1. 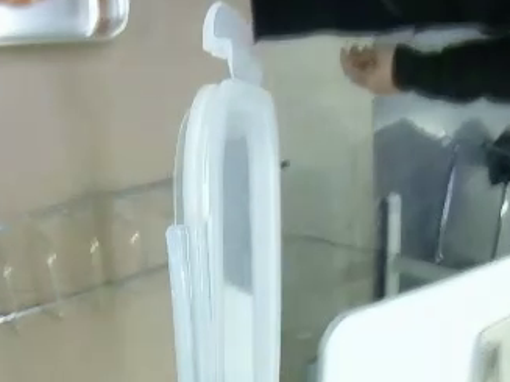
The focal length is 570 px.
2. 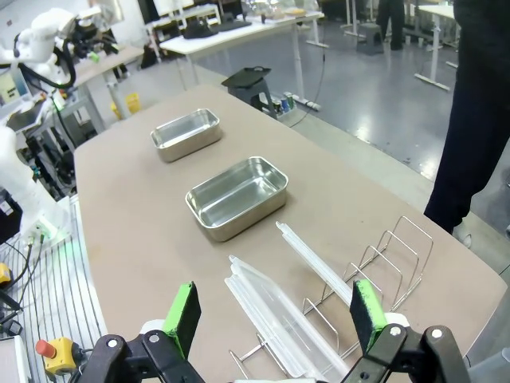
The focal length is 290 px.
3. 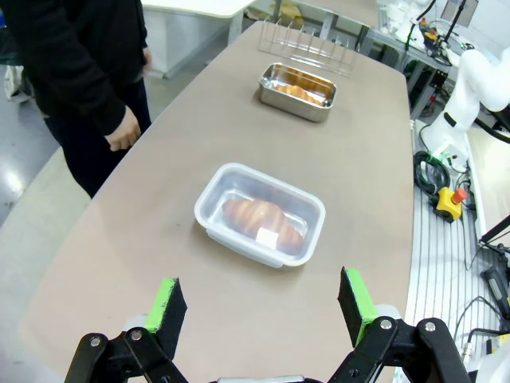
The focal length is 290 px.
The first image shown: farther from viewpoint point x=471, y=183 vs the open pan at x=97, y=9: point x=471, y=183
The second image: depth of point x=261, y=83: 2.30 m
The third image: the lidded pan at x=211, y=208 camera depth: 0.49 m
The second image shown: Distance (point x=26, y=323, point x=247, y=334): 0.71 m
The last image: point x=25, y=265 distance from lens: 1.17 m
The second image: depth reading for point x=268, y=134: 0.76 m
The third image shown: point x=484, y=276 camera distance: 0.66 m
